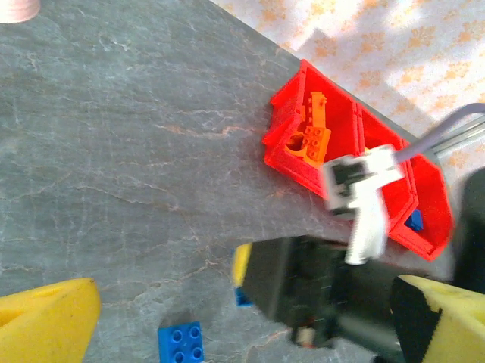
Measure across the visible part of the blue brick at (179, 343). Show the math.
Physical span ≈ 3.5 cm
Edges: (159, 346), (201, 341)
Span in pixels = √((201 − 159)² + (346 − 341)²) = 42 px
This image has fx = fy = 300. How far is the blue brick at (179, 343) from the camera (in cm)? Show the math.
Depth = focal length × physical span / span in pixels = 300 × 3.5 / 42 = 25.0 cm
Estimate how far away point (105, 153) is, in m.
0.300
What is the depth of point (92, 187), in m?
0.279
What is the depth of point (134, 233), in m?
0.283
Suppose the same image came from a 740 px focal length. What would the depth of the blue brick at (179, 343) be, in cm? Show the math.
Depth = focal length × physical span / span in pixels = 740 × 3.5 / 42 = 61.7 cm
